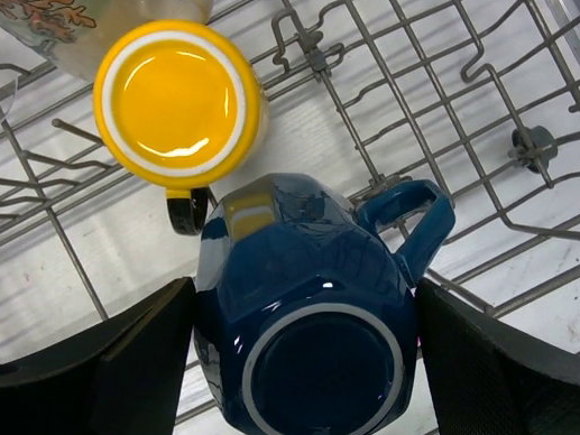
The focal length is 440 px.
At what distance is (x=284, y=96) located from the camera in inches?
13.45

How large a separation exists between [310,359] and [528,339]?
5.6 cm

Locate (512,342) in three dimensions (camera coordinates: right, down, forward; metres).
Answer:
(0.043, 0.024, 0.083)

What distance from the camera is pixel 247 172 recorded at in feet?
1.135

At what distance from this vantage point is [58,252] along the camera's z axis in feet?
1.171

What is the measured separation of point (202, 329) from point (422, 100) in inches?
10.43

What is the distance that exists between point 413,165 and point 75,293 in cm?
28.0

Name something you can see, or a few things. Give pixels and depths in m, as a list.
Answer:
- yellow mug (178, 103): 0.217 m
- upturned dark blue mug (297, 250): 0.129 m

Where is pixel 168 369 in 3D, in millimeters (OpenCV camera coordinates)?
(-34, 42, 123)

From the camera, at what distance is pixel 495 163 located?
33.1 cm

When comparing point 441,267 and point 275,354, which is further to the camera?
point 441,267

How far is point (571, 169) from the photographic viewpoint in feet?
1.083

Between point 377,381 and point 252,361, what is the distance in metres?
0.036

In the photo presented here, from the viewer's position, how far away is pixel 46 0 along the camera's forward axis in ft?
0.721

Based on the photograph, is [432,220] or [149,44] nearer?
[432,220]

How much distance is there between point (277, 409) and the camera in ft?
0.392

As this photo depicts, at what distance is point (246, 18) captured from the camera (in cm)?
33.8

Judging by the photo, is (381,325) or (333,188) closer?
(381,325)
